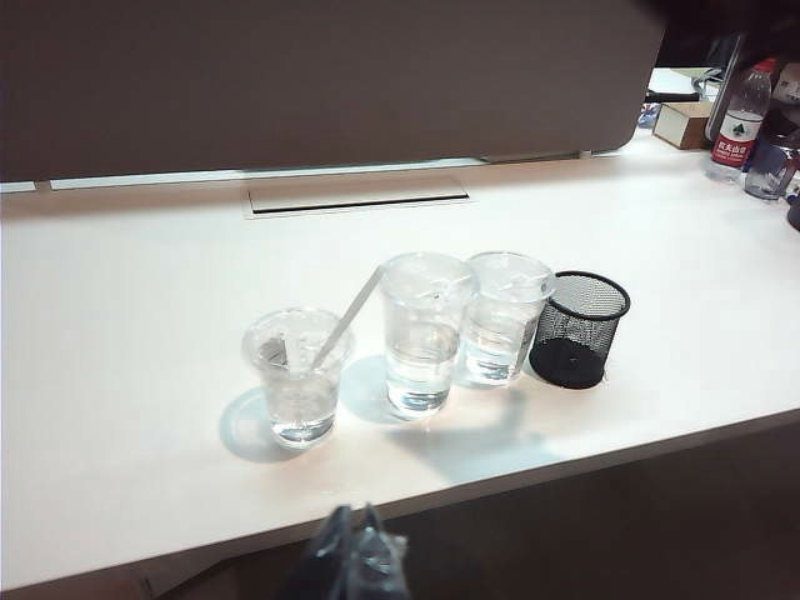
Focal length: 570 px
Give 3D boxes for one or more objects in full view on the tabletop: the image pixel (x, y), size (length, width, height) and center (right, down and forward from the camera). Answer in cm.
1. clear plastic cup: [283, 346], [9.0, 7.8, 11.0], [-9.1, 7.9, 52.8] cm

